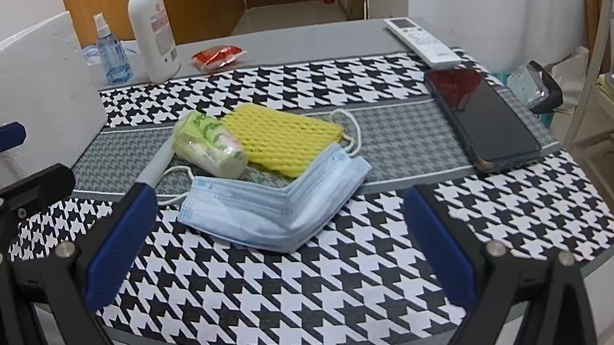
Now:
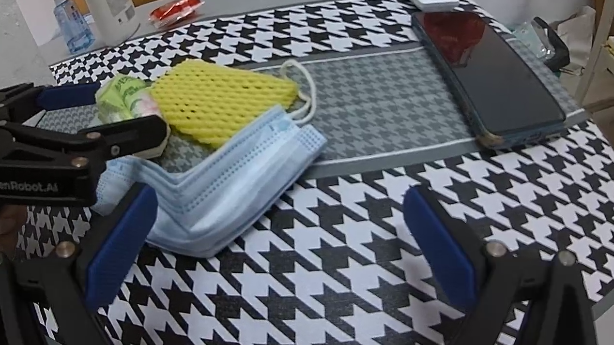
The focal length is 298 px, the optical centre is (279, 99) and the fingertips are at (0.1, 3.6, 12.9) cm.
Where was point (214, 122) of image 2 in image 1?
[284, 154]
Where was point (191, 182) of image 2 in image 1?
[293, 192]
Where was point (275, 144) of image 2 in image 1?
[337, 170]
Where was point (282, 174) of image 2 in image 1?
[344, 190]
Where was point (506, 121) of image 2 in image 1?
[496, 151]
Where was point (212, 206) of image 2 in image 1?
[303, 210]
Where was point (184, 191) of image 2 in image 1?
[291, 198]
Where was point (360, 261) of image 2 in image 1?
[401, 246]
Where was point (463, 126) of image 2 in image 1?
[464, 157]
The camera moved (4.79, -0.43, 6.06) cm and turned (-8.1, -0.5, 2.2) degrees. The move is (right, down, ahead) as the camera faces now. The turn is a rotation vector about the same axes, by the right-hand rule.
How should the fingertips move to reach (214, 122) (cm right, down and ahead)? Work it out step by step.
Match in image 1: (284, 154)
Lens distortion: small
Without the rotation = (284, 154) rotated by (8.1, 0.5, -2.2) degrees = (288, 111)
Parallax in x = 288 - 214 = 74 px
Pixels from centre = 288 - 279 = 9 px
Depth = (focal length * move right - pixels from centre * move ahead) / parallax = (298 * 4.79 - 9 * 6.06) / 74 = (1427.42 - 54.54) / 74 = 1372.88 / 74 = 18.6 cm
Right of the camera = (x - centre x) * depth / focal length = (214 - 279) * 18.6 / 298 = -4.1 cm
Down from the camera = (y - centre y) * depth / focal length = (122 - 99) * 18.6 / 298 = 1.4 cm
Offset = (right, down, depth) - fingertips = (-4.1, 1.4, 18.6) - (0.1, 3.6, 12.9) = (-4.2, -2.2, 5.7) cm
If I closed now, would that point be between the fingertips? no
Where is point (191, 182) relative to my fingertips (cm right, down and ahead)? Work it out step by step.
Match in image 1: (293, 192)
Lens distortion: small
Without the rotation = (293, 192) rotated by (8.1, 0.5, -2.2) degrees = (298, 147)
Parallax in x = 298 - 191 = 107 px
Pixels from centre = 298 - 279 = 19 px
Depth = (focal length * move right - pixels from centre * move ahead) / parallax = (298 * 4.79 - 19 * 6.06) / 107 = (1427.42 - 115.14) / 107 = 1312.28 / 107 = 12.3 cm
Right of the camera ≈ -3.9 cm
Down from the camera ≈ 3.6 cm
Offset = (right, down, depth) - fingertips = (-3.9, 3.6, 12.3) - (0.1, 3.6, 12.9) = (-4.0, 0.0, -0.6) cm
If I closed now, would that point be between the fingertips? maybe
